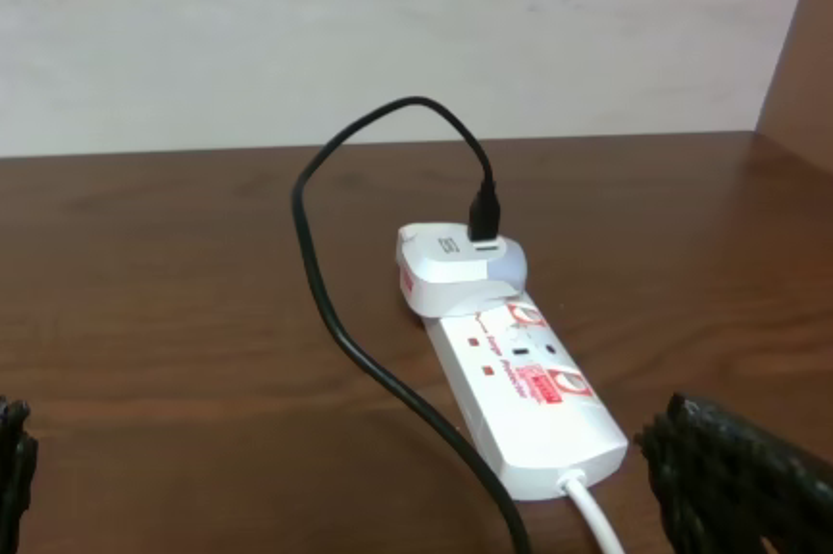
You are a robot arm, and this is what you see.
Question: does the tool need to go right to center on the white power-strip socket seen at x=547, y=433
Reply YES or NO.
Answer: YES

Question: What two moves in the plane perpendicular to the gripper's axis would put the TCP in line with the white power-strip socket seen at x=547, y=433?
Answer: right by 9.6 cm; down by 12.5 cm

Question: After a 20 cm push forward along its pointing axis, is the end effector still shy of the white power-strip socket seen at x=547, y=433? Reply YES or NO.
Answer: NO

